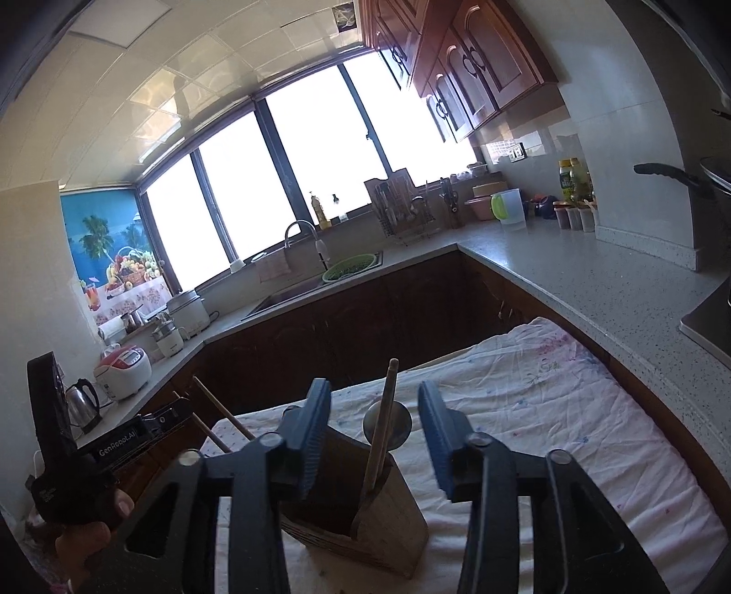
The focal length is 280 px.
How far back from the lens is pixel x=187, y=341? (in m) The depth is 1.551 metres.
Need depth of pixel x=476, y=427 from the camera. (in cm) 33.3 centimetres from the camera.
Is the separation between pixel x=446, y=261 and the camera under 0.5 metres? No.
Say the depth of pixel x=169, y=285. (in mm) That's 1959 millimetres.
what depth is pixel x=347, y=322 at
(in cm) I'd estimate 130.5 centimetres.
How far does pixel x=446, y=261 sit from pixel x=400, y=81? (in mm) About 1167 millimetres.
